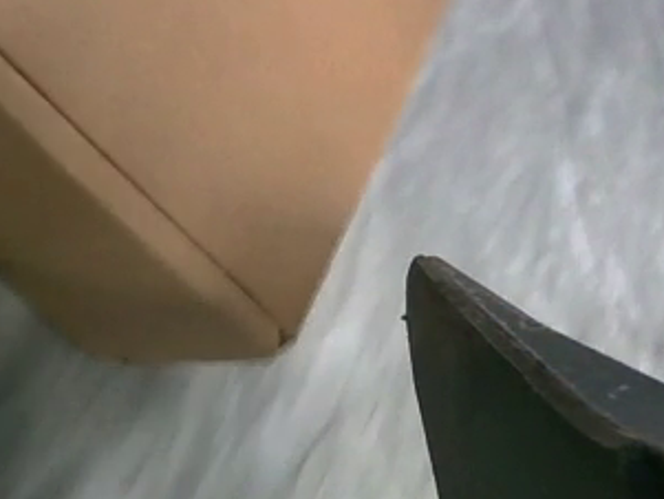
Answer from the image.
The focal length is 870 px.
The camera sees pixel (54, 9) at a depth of 10.9 cm.
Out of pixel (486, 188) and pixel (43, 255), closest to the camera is pixel (43, 255).
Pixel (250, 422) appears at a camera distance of 20.0 cm.
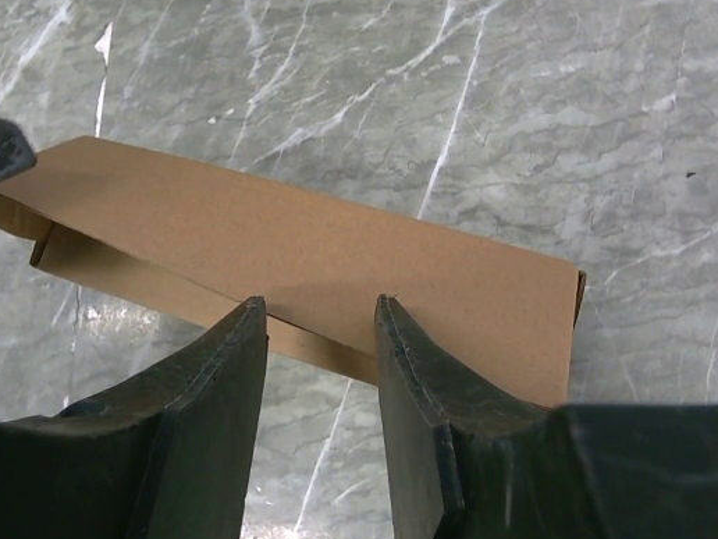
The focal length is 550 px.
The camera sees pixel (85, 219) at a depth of 16.2 cm.
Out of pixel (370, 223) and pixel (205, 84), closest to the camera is pixel (370, 223).
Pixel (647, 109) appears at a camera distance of 26.7 cm.
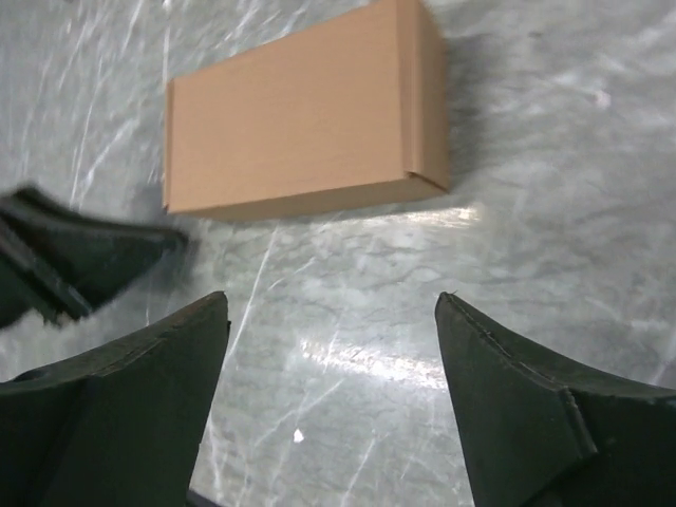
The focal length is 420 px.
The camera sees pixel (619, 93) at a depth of 19.3 cm.
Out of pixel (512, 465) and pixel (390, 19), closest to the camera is pixel (512, 465).
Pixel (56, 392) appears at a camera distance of 6.3 cm.
